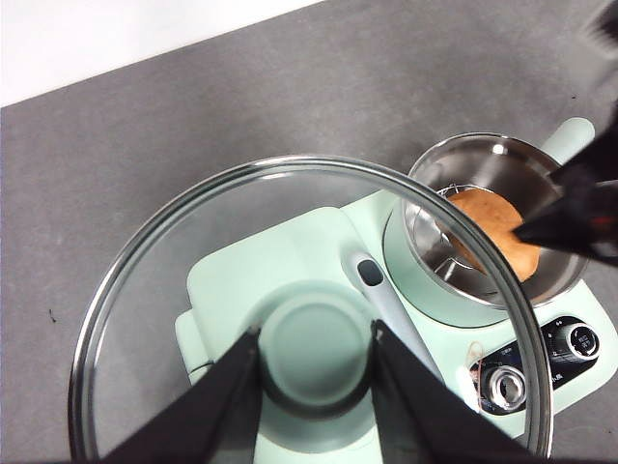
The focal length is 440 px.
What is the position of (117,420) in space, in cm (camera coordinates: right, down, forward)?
(-19.0, 17.9, 42.1)

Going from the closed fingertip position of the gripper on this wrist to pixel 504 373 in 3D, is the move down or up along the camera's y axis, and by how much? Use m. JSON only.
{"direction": "down", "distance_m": 0.094}

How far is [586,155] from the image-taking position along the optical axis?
25.8 cm

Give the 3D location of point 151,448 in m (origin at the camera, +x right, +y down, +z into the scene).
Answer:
(-0.026, 0.034, 0.070)

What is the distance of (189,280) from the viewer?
385 mm

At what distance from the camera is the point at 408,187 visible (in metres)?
0.174

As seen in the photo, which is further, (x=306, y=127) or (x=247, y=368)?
(x=306, y=127)

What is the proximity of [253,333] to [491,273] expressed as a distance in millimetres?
99

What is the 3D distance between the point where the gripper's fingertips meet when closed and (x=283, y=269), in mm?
271

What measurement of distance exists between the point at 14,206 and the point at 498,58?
2.088 feet

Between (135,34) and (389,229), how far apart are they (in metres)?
0.393

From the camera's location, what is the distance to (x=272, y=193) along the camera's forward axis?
0.514m

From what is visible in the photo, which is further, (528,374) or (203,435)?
(528,374)

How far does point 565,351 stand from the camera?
1.298 ft

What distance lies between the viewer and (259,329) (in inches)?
4.50

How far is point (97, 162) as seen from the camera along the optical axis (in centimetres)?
52.1

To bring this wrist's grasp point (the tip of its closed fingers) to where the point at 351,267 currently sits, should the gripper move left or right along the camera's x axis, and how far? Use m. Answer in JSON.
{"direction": "right", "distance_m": 0.029}

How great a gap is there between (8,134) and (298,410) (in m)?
0.586

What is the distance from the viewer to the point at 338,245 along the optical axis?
40.3 cm

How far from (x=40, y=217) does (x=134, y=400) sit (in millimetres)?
232

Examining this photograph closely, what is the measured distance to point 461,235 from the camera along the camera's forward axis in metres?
0.171

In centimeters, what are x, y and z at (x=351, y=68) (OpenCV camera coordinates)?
(4.8, -22.0, 58.8)

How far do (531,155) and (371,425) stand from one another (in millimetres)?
349

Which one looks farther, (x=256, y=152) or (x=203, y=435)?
(x=256, y=152)

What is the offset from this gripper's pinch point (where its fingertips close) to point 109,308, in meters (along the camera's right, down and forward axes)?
(-0.074, -0.003, 0.032)

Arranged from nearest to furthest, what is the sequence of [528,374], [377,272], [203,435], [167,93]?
[203,435] → [528,374] → [377,272] → [167,93]

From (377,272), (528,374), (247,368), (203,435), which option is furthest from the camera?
(377,272)
